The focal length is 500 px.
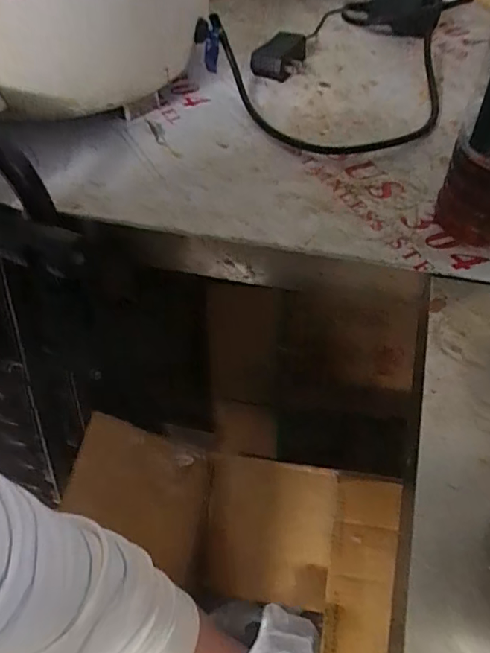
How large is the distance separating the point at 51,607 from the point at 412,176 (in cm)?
43.8

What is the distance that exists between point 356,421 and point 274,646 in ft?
1.505

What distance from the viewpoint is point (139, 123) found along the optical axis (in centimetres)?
54.4

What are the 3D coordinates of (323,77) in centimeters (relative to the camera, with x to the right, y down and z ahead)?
(8.8, -27.6, 56.9)

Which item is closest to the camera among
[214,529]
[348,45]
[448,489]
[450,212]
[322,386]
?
[448,489]

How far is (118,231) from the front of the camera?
0.463 meters

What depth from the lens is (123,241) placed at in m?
0.466

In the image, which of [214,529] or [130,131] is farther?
[130,131]

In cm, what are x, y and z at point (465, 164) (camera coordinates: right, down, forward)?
(16.8, -12.3, 38.0)

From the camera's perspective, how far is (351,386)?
0.753 metres

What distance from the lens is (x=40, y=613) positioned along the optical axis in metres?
0.240

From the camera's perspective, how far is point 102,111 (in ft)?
1.715

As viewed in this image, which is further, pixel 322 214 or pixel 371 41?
pixel 371 41

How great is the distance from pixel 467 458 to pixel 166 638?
22.7cm

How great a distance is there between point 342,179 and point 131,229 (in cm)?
20.1

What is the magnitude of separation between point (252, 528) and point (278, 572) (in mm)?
46

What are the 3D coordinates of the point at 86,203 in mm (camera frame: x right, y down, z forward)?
(-145, -112, 472)

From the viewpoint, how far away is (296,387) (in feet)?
2.528

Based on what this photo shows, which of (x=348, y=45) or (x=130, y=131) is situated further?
(x=348, y=45)

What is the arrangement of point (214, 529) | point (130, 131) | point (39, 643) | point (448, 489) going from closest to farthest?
point (39, 643), point (448, 489), point (214, 529), point (130, 131)

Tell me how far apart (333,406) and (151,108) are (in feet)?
1.599

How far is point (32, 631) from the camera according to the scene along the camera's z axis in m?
0.239

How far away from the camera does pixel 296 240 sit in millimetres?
429
